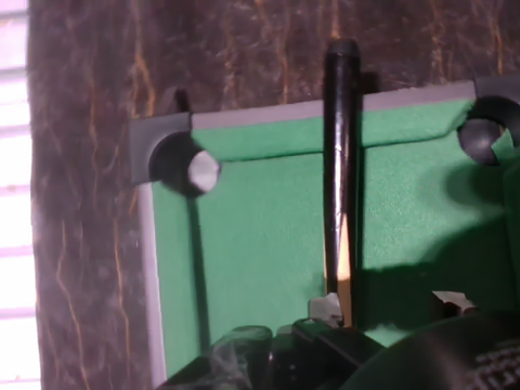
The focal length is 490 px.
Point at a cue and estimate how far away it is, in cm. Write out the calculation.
Position in the image: (342, 61)
Edges: (324, 183), (356, 183)
Apparent size = 356 - 324 = 32 px
True size ≈ 1.7 cm
Distance = focal length · true size / apparent size = 490 · 1.7 / 32 = 26.0 cm
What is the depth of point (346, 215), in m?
0.25
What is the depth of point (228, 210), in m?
0.29
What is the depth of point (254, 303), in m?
0.29
